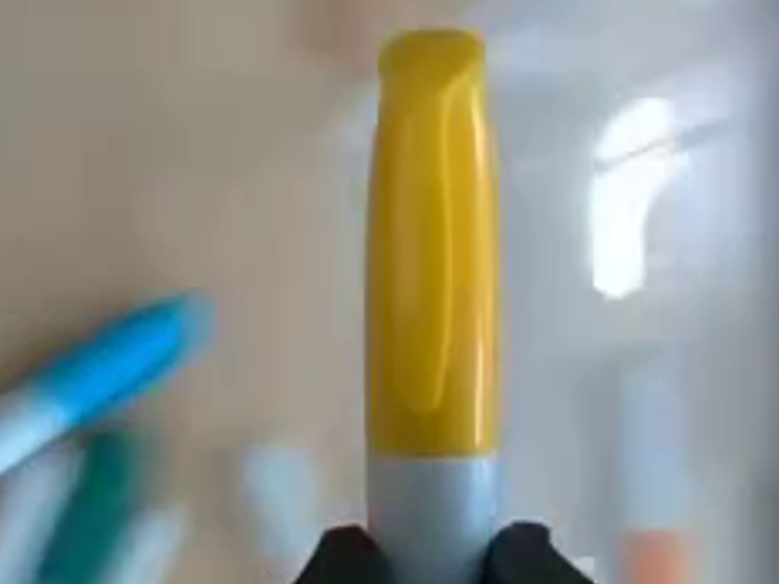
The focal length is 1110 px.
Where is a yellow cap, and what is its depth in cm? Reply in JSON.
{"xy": [429, 194], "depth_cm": 9.8}
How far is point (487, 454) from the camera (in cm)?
10.0
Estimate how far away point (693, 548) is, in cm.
33.1
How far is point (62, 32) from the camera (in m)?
0.230
